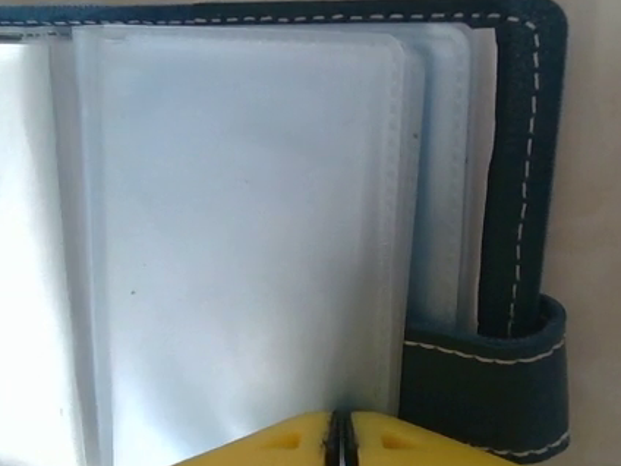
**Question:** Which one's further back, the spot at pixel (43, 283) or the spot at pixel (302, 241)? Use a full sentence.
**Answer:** Measured from the camera, the farther of the spot at pixel (43, 283) and the spot at pixel (302, 241) is the spot at pixel (43, 283).

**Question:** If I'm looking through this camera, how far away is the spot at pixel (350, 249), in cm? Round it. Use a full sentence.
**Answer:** The depth at the spot at pixel (350, 249) is 8 centimeters.

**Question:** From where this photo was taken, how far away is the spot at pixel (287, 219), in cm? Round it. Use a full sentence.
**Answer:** The spot at pixel (287, 219) is at a depth of 9 centimeters.

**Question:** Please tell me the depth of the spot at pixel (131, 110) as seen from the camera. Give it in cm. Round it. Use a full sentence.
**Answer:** The depth at the spot at pixel (131, 110) is 10 centimeters.

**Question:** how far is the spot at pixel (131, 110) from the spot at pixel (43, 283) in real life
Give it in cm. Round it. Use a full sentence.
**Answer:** A string stretched from the spot at pixel (43, 283) to the spot at pixel (131, 110) would measure 4 centimeters.

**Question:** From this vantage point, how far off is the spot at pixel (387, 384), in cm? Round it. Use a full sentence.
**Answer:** The spot at pixel (387, 384) appears at a camera distance of 9 centimeters.

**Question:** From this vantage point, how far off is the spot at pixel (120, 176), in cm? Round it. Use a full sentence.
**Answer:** From where the picture was taken, the spot at pixel (120, 176) is about 10 centimeters away.

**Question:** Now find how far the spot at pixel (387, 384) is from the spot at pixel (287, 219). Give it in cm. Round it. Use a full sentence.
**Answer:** Measured point to point, the spot at pixel (287, 219) and the spot at pixel (387, 384) are 3 centimeters apart.

